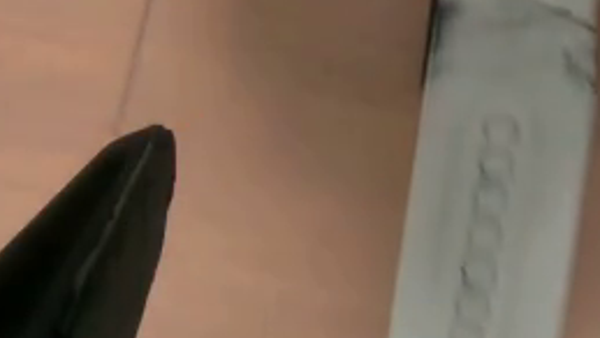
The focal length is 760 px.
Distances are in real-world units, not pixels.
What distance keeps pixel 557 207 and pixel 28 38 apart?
0.544 feet

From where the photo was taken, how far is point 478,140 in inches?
8.18

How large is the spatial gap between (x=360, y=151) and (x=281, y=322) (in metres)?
0.06

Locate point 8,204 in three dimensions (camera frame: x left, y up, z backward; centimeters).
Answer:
(8.5, -1.1, -23.8)

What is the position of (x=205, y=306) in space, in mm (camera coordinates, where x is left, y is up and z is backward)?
(27, -40, -226)

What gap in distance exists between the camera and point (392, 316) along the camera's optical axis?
0.715ft

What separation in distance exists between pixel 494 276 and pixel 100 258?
0.13m

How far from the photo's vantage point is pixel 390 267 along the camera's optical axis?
0.22 m

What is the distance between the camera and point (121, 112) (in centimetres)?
23.8

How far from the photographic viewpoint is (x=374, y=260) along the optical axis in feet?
0.72

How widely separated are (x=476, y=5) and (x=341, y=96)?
4.8 cm

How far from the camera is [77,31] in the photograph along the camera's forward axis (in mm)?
243

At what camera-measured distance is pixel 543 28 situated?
207mm

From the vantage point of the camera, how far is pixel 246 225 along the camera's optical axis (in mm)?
228

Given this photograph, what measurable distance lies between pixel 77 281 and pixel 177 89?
5.70 inches

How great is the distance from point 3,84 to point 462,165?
140mm

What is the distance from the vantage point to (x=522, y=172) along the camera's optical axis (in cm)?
20.4

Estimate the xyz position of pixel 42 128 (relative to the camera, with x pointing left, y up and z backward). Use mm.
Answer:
(76, 12, -240)
